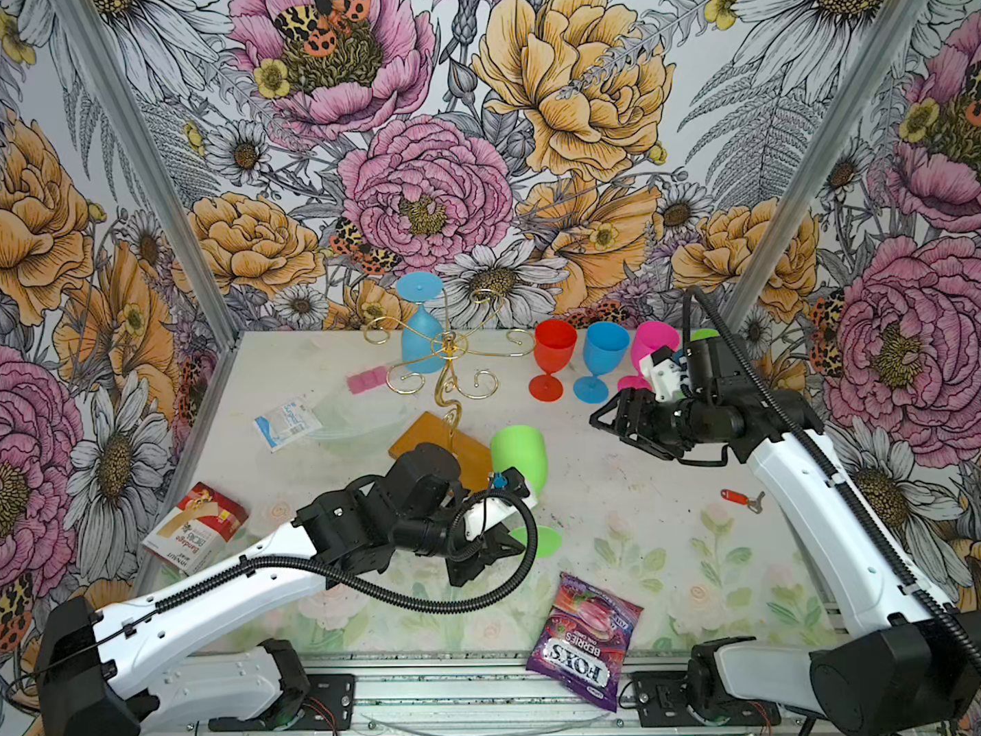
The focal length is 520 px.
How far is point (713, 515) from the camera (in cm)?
94.4
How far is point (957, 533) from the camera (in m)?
0.708
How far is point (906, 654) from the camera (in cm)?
38.4
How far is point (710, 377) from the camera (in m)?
0.614
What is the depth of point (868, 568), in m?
0.428
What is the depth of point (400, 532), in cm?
56.3
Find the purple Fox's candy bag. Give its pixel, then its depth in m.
(582, 645), 0.786 m
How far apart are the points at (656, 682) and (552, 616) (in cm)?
16.9
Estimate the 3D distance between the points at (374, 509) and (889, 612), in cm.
45.3
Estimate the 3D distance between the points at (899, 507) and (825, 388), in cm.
23.9
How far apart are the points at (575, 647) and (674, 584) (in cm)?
21.2
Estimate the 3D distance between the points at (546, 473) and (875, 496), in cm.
56.5
